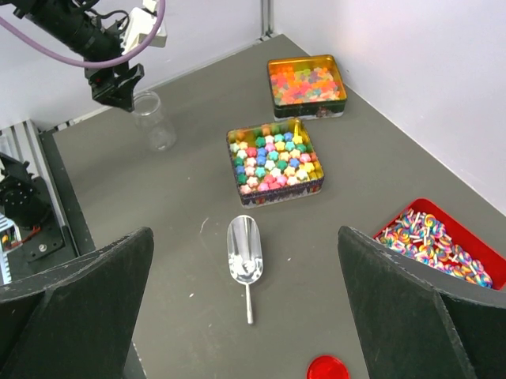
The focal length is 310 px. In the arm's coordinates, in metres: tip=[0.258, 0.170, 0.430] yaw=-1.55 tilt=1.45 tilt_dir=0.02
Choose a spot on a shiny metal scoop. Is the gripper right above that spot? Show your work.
Shiny metal scoop: pixel (243, 234)
Spot straight below the gripper: (252, 344)
Gap right in the picture ≈ -0.016 m
Gap up in the picture ≈ 0.168 m
Picture right, in the arm's axes = (cos(yaw), sin(yaw)) = (cos(-1.55), sin(-1.55)) = (0.021, -1.000)
Picture up, in the arm's axes = (-sin(yaw), cos(yaw)) = (1.000, 0.021)
Move = gap right * picture right + gap up * picture up = -0.016 * (0.021, -1.000) + 0.168 * (1.000, 0.021) = (0.168, 0.020) m
Goal = tip + move = (0.258, 0.170) + (0.168, 0.020) = (0.426, 0.190) m
Distance to move = sqrt(0.168^2 + 0.020^2) = 0.169 m
Lined up (within 0.02 m)? 0.169 >= 0.02, so no
